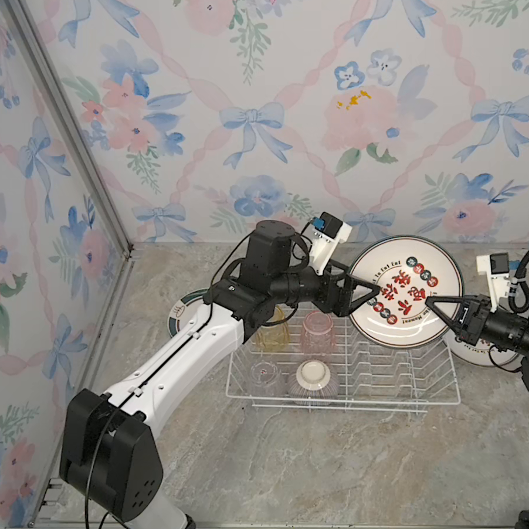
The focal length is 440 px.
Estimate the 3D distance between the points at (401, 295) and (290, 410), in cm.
36.1
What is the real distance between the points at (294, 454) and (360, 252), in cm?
43.2
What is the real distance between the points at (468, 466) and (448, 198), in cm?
65.9
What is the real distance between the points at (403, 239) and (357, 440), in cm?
42.9
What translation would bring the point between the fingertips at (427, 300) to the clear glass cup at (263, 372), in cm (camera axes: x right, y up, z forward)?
-29.3, -14.4, 10.8
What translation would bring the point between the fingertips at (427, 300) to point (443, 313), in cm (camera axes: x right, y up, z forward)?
2.4, -2.1, -1.5
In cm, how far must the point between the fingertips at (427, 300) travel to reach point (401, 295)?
4.6
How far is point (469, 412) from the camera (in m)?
0.93
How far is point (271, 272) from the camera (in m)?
0.61
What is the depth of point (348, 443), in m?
0.88
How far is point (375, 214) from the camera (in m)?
1.20
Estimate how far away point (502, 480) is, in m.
0.84
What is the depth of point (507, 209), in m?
1.18
